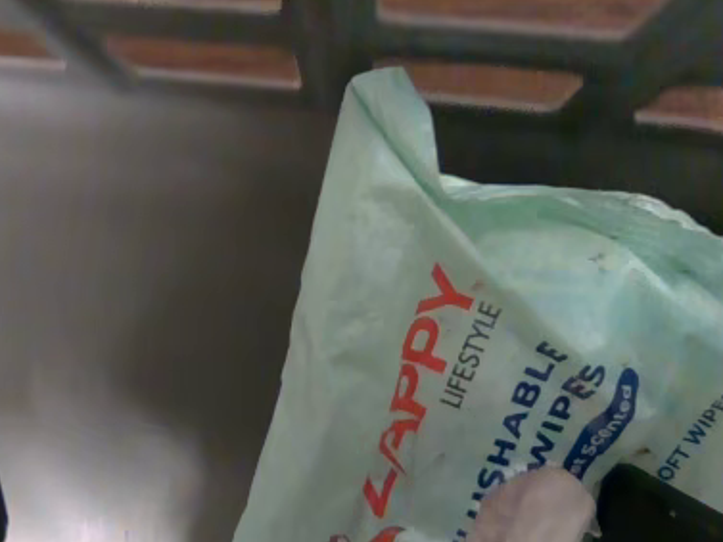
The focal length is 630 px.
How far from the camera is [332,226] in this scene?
0.08 meters

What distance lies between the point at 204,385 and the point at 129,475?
2.3 centimetres

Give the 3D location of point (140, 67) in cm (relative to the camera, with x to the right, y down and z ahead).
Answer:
(-3.3, -3.0, 9.0)

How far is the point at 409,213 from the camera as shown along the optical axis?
3.17 inches

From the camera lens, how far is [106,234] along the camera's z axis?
4.20 inches

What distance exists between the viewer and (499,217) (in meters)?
0.08

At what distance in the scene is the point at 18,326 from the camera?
0.357ft

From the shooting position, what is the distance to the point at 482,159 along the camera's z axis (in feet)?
0.32

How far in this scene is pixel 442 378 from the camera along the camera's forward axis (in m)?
0.08

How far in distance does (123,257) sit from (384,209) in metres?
0.05

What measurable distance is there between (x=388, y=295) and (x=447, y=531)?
3.5 centimetres

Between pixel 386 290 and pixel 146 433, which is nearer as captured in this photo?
pixel 386 290

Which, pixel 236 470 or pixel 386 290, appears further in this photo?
pixel 236 470

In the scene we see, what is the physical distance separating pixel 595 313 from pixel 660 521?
0.094 ft

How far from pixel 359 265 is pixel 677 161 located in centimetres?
4.9

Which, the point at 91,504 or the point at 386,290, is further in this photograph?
the point at 91,504

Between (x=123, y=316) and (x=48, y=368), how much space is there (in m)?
0.02

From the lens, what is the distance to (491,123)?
0.09m

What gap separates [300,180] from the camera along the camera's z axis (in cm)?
10.3

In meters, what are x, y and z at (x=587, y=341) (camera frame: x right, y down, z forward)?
(0.028, 0.009, 0.082)

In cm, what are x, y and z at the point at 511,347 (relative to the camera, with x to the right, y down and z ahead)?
(1.9, 1.0, 8.2)
